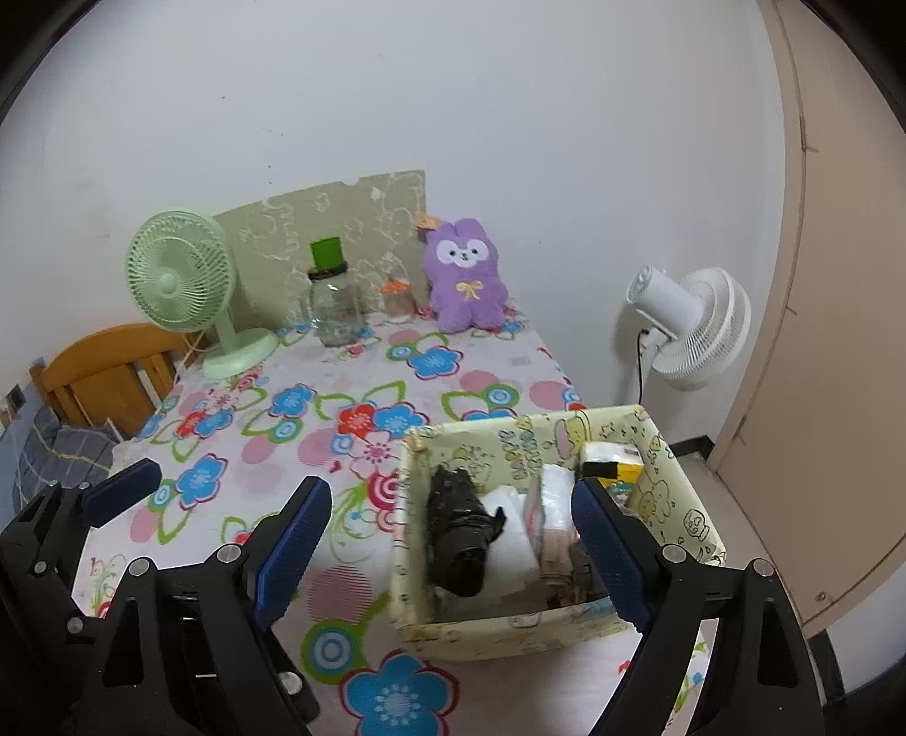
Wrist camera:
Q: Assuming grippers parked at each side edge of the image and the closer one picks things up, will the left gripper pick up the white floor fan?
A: No.
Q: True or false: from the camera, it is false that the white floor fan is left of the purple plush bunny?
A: True.
